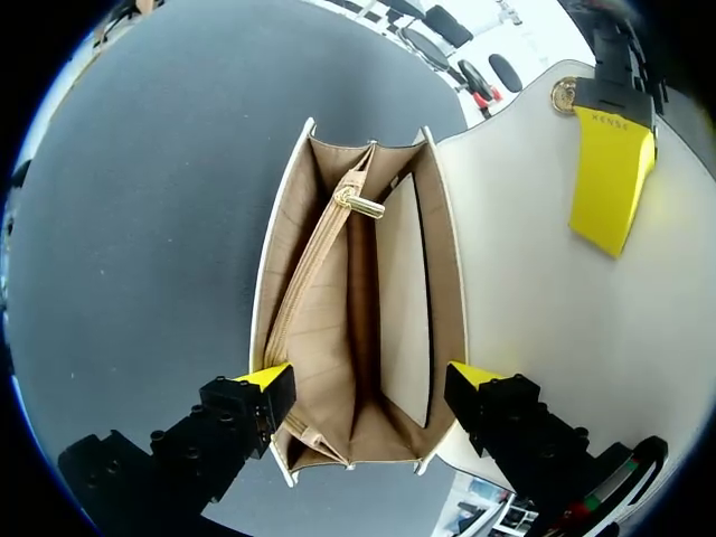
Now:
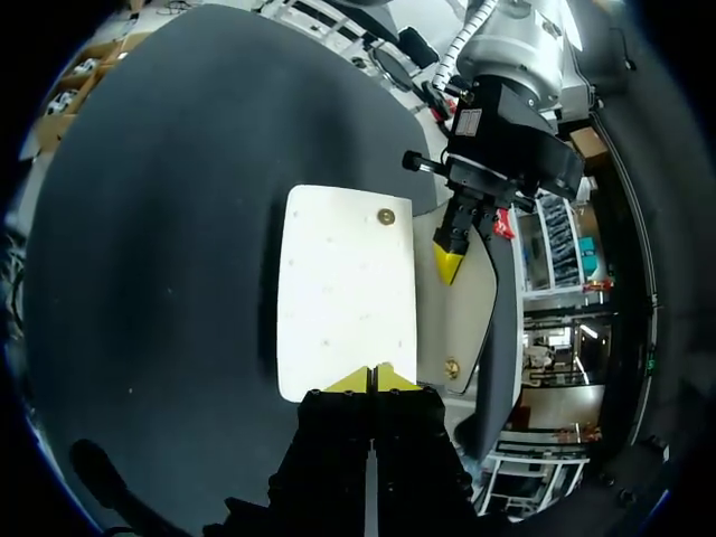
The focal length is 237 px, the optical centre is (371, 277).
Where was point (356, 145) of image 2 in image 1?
[364, 99]
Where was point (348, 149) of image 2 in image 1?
[352, 102]
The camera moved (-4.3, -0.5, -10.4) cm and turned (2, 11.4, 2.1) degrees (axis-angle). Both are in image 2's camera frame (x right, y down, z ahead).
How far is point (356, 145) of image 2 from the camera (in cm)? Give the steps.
Same point in image 1: (364, 99)
Lens distortion: too large to triangulate
Depth ≈ 35.5 cm
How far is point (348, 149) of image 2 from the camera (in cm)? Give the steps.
Same point in image 1: (352, 102)
Lens distortion: too large to triangulate
Depth ≈ 33.9 cm
